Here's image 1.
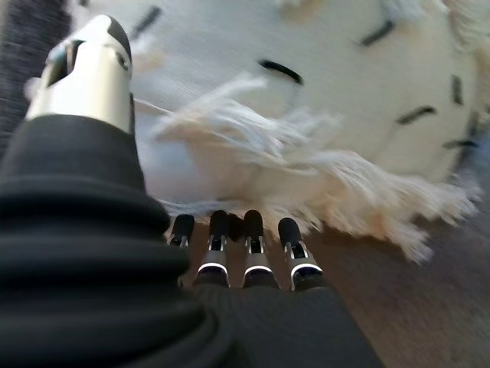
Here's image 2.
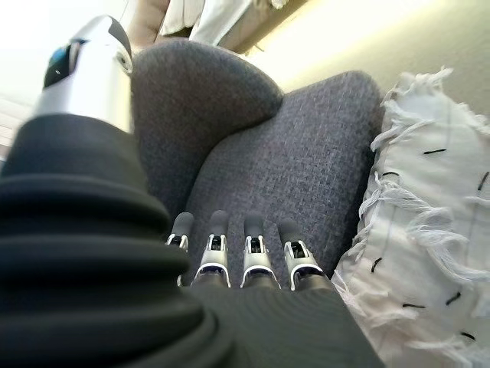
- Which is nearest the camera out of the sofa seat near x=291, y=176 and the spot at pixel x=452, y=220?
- the spot at pixel x=452, y=220
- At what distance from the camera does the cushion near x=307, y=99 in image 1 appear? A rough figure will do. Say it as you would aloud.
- twelve centimetres
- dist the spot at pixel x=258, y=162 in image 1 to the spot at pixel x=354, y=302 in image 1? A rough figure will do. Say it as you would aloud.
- thirty-six centimetres
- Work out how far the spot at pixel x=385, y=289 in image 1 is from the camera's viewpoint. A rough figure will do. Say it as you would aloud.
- thirty-four centimetres
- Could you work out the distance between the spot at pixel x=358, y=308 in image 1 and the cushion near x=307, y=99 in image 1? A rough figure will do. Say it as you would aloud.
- thirty-eight centimetres
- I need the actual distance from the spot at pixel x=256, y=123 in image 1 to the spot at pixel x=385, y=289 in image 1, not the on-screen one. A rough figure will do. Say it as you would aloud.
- thirty-six centimetres
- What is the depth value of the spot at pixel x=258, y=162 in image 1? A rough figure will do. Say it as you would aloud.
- thirteen centimetres
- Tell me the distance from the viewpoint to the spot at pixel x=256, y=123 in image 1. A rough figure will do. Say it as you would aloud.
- eleven centimetres
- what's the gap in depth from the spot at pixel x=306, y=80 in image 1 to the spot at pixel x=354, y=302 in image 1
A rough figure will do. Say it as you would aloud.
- twenty-five centimetres
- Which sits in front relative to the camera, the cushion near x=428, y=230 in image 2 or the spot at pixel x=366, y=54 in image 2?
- the cushion near x=428, y=230 in image 2
